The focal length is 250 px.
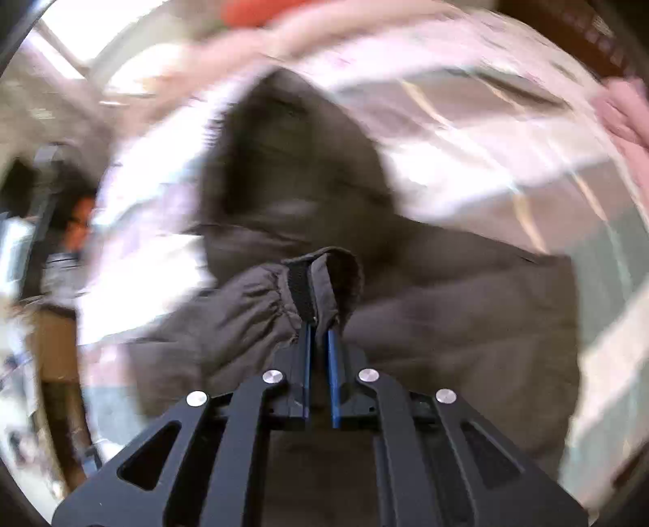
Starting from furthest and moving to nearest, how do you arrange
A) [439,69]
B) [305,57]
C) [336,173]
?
[305,57] > [439,69] > [336,173]

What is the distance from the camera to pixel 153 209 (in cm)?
53.9

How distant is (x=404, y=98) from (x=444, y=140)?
17.2cm

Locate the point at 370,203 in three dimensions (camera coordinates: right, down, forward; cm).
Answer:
(6.6, -8.4, 31.3)

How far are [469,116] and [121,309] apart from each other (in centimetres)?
90.9

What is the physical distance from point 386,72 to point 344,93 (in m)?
0.151

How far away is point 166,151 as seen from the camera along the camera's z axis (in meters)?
0.637

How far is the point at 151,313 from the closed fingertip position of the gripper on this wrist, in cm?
45.3

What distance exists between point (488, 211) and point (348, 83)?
1.583 ft

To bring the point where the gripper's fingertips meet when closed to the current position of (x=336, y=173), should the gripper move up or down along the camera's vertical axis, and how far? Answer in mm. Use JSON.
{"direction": "up", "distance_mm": 163}

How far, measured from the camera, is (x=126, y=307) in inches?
18.10

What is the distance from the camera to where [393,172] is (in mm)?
367

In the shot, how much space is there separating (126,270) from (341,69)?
0.807 metres

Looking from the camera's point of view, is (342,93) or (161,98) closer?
(342,93)

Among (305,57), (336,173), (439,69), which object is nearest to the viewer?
(336,173)

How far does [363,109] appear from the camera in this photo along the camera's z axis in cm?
45.3

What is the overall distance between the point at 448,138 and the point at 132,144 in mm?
1204

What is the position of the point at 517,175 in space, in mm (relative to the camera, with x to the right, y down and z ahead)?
(349, -163, 311)

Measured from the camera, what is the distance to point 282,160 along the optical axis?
32.4 centimetres

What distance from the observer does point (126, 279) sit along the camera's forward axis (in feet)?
1.603

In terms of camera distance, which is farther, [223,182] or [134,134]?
[134,134]

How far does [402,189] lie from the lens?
35.3 cm

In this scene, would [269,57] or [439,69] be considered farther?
[269,57]

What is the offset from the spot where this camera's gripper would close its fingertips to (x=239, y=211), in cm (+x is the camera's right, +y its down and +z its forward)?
(-11.1, -11.4, 19.9)

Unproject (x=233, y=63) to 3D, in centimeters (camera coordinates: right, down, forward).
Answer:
(-33.4, -79.3, 68.1)

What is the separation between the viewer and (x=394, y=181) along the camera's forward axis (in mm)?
362

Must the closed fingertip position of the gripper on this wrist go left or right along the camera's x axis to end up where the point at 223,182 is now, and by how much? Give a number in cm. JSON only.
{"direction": "left", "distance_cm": 14.1}
